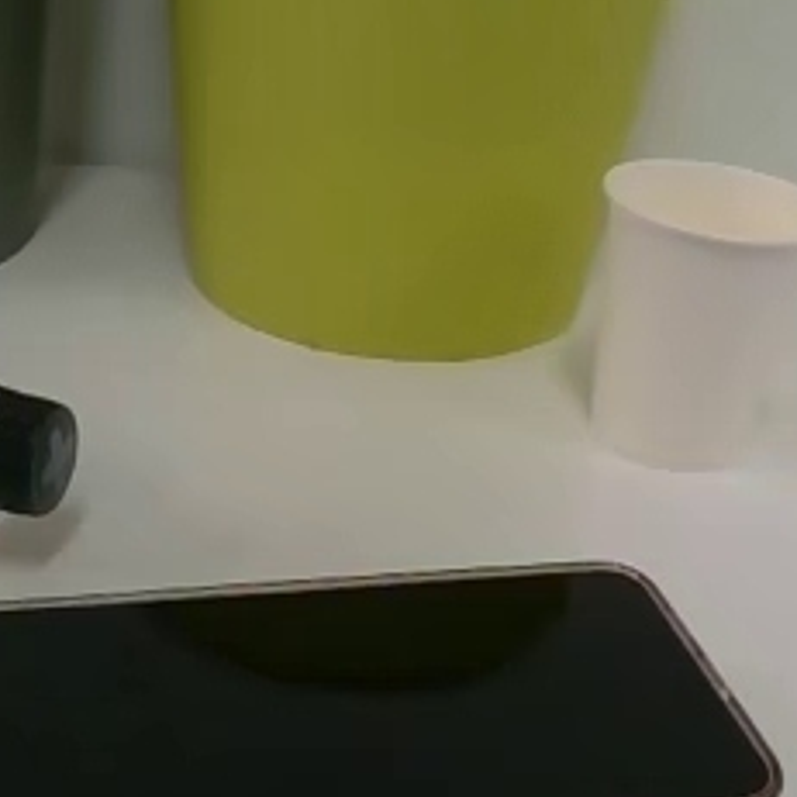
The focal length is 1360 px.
Q: Moving the small white paper cup so it sits at the black smartphone: farther from the camera, or closer to the camera?
A: Closer.
Q: In terms of width, is the small white paper cup larger than 3.7 inches? (yes/no)
A: No.
Q: Seen from the wrist camera, is moving the small white paper cup toward the black smartphone a move to the right or to the left?
A: Left.
Q: To head to the small white paper cup, should the black smartphone move down or up in the image?
A: Up.
